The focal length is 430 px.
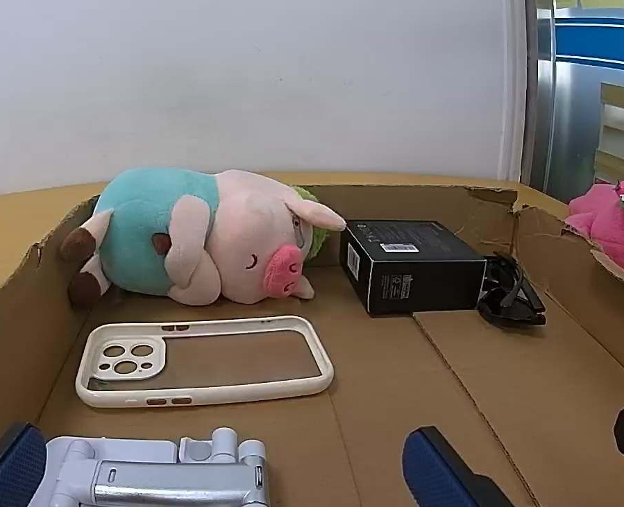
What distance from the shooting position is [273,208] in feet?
1.00

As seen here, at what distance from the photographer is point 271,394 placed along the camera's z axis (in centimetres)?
22.9

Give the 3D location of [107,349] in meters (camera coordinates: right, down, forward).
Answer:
(-0.135, 0.063, 0.255)

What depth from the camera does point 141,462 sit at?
0.499 feet

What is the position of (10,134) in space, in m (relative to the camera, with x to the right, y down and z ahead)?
(-0.609, -0.271, 0.705)

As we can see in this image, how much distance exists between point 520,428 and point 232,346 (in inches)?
7.57

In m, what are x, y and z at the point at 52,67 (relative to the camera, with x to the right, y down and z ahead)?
(-0.493, -0.395, 0.684)

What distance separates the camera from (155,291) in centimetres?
30.7

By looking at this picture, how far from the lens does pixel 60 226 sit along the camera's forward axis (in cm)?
25.7

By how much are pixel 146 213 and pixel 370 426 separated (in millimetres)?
196

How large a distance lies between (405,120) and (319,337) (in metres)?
0.73

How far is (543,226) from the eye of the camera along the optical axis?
1.322ft

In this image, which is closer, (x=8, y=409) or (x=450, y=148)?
(x=8, y=409)

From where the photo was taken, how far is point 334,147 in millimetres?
891

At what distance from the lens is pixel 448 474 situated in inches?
3.25

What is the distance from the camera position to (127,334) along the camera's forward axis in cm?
26.7

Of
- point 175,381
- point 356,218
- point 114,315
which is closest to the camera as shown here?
point 175,381

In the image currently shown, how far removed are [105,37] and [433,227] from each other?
71.4cm

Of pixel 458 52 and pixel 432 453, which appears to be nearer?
pixel 432 453

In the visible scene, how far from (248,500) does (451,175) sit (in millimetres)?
955

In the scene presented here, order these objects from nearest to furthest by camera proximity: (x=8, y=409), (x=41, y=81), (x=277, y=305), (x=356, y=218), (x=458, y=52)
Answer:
1. (x=8, y=409)
2. (x=277, y=305)
3. (x=356, y=218)
4. (x=41, y=81)
5. (x=458, y=52)

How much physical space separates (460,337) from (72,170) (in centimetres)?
79.7

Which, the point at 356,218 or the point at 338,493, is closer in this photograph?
the point at 338,493
